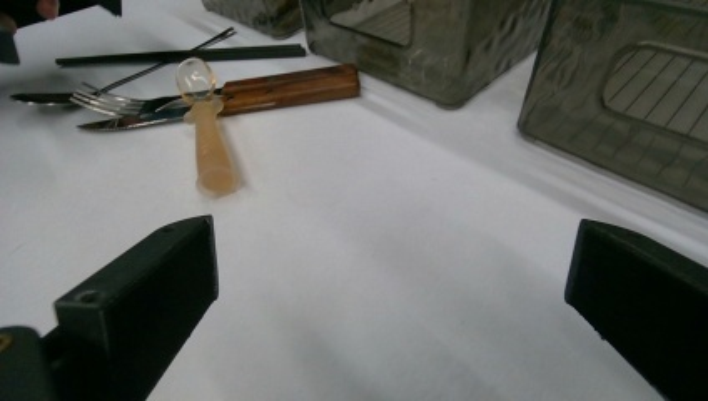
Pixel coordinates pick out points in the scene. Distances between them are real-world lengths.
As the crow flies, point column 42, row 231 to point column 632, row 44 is 29.6 cm.
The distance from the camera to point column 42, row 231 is 19.7 cm.
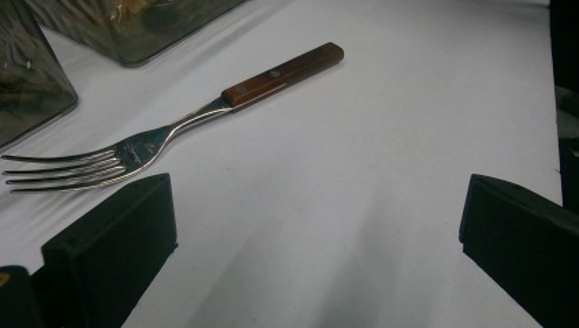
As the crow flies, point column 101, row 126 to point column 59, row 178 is 3.6 cm.
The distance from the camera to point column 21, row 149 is 14.8 cm.
